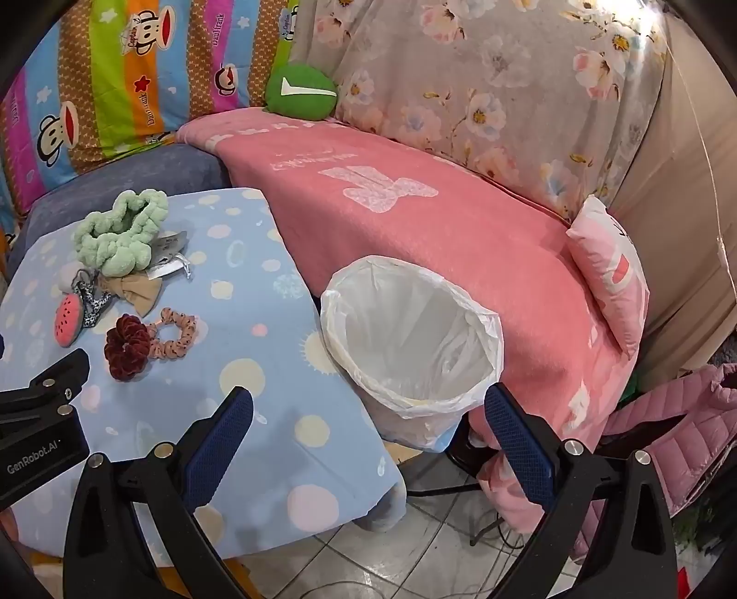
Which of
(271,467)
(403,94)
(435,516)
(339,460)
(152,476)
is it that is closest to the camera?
(152,476)

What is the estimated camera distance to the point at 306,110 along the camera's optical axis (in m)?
1.063

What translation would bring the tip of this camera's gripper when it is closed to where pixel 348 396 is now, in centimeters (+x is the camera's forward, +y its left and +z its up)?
(17.3, 2.5, -5.7)

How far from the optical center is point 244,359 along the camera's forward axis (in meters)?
0.299

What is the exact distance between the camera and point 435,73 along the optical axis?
773mm

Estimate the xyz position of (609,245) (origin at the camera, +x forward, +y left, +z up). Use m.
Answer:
(0.498, -0.577, 0.156)

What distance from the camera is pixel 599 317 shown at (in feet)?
1.924

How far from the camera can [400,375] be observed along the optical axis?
0.563 meters

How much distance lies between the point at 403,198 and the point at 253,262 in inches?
14.36

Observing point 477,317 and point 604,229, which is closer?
point 477,317

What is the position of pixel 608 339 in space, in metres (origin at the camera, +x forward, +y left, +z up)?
(0.574, -0.646, -0.080)

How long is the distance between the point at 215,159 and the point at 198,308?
689 millimetres

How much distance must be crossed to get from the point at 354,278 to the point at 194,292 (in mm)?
236

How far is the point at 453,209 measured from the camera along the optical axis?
0.634m

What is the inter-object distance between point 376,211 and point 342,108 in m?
0.965

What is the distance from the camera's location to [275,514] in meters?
0.197

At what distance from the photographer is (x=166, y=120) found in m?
0.720

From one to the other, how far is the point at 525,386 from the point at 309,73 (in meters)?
1.498

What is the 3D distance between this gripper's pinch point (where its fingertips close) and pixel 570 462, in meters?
0.091

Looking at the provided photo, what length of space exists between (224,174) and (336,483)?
0.928m

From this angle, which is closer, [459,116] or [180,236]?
[180,236]

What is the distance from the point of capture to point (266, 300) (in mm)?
368

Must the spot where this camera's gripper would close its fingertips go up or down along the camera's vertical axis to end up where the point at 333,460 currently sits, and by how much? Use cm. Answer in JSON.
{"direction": "down", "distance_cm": 11.0}

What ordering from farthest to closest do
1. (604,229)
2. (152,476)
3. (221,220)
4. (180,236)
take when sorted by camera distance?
(604,229)
(221,220)
(180,236)
(152,476)

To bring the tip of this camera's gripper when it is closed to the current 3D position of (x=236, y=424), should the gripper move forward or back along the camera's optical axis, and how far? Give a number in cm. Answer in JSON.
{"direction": "back", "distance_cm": 3.8}

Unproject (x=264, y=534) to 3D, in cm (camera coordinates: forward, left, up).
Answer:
(18.0, 9.3, -19.8)

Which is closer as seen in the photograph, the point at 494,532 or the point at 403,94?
the point at 494,532
